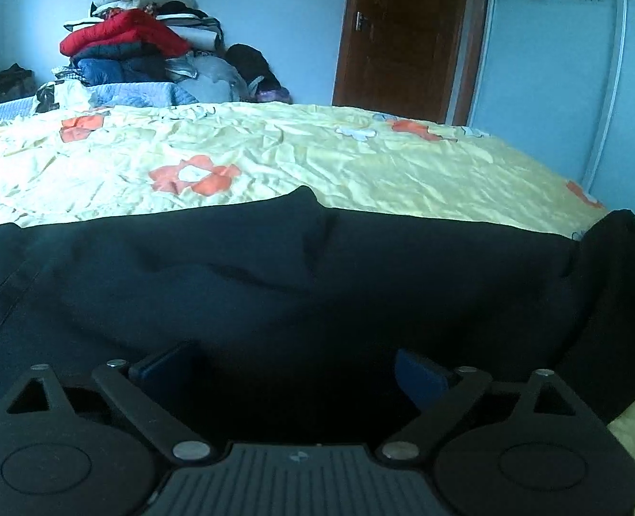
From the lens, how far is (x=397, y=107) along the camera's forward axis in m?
2.23

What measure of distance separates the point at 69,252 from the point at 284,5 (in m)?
2.25

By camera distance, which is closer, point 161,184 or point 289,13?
point 161,184

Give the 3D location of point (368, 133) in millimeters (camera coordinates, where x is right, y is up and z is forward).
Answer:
(77, 186, 508)

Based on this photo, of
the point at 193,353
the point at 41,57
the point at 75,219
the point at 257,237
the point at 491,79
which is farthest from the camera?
the point at 41,57

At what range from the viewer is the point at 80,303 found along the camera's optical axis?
144 millimetres

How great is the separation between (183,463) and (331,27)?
238.4cm

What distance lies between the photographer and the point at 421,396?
4.54 inches

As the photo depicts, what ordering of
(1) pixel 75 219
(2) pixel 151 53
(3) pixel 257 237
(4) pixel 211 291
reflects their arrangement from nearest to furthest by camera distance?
1. (4) pixel 211 291
2. (3) pixel 257 237
3. (1) pixel 75 219
4. (2) pixel 151 53

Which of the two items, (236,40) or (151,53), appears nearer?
(151,53)

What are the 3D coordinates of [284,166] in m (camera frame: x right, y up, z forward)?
(-0.033, 0.095, 0.358)

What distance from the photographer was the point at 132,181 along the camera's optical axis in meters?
0.29

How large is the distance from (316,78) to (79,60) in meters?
1.44

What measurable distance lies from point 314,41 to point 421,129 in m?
1.78

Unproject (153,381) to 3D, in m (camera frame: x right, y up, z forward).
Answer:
(-0.052, -0.040, 0.101)

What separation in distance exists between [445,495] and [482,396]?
0.04m

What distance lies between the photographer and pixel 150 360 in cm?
10.4

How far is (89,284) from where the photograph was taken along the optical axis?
0.15 m

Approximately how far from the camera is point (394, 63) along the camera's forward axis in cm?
205.3

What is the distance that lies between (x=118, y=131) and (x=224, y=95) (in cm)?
133.4

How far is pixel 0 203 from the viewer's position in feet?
0.77

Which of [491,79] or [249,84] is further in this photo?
[249,84]

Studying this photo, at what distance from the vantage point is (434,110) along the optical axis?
226.4 cm
